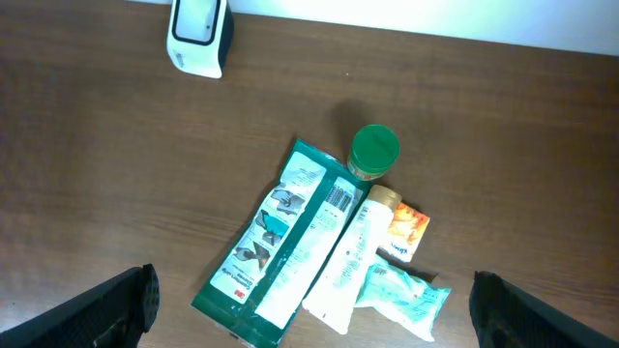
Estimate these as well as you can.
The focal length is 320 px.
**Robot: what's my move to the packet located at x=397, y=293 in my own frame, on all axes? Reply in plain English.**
12.6 centimetres right, 26.8 centimetres down and 26.1 centimetres forward, gripper frame.

